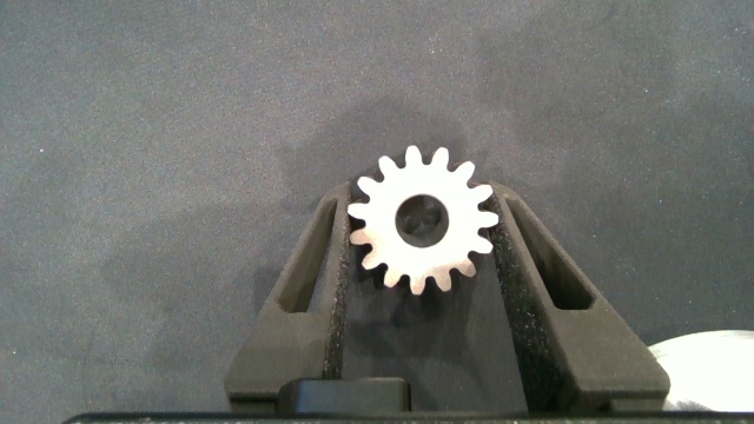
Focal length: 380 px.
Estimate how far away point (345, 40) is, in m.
0.128
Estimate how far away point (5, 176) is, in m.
0.138
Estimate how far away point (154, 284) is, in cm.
13.9
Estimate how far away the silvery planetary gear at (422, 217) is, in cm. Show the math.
Physical span ≈ 3.5 cm
Edge pixels: (417, 148), (428, 277)
Span in pixels = sqrt((428 - 417)^2 + (277 - 148)^2) = 129 px
Depth = focal length * physical span / span in pixels = 380 * 3.5 / 129 = 10.3 cm
